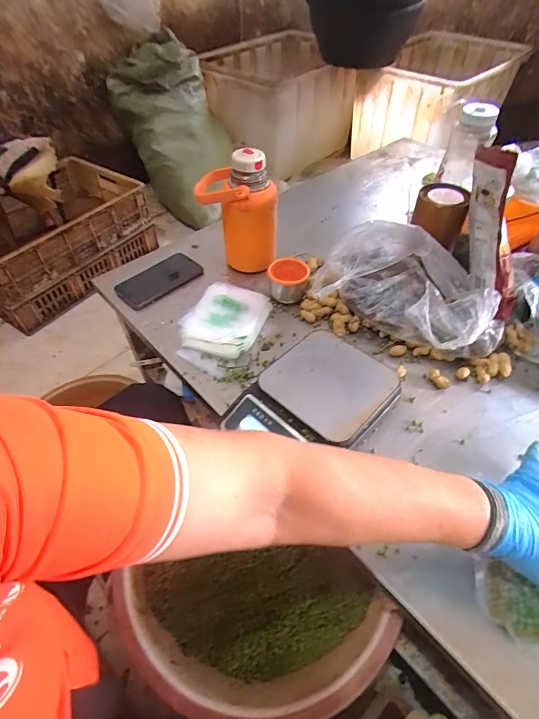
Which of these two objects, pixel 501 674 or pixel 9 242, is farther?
pixel 9 242

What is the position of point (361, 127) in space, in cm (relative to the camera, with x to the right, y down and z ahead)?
(49.2, -124.0, 207.7)

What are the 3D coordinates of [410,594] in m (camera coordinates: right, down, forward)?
(0.144, 0.240, 0.396)

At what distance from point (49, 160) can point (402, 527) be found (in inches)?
53.54

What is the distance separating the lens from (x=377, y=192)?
981mm

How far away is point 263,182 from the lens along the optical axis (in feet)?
2.144

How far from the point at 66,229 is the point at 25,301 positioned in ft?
0.906

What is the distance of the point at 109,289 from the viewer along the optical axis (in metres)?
0.715

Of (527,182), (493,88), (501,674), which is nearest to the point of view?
(501,674)

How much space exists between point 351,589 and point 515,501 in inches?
10.81

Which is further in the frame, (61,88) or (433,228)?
(61,88)

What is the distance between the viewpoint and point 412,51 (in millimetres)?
2091

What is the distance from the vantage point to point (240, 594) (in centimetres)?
53.2

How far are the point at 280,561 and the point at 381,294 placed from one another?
42.9 centimetres

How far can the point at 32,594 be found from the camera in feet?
0.812

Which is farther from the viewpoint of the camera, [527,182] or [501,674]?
[527,182]

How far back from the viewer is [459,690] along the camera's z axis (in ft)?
1.692

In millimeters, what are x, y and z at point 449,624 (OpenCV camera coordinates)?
(175, 257, 378)

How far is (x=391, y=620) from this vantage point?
1.451ft

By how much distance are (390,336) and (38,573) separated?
54.7 centimetres

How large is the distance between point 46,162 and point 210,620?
1.266 m

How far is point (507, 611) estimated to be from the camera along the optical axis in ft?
1.199

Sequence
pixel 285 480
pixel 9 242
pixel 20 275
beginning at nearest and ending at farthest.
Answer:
1. pixel 285 480
2. pixel 20 275
3. pixel 9 242
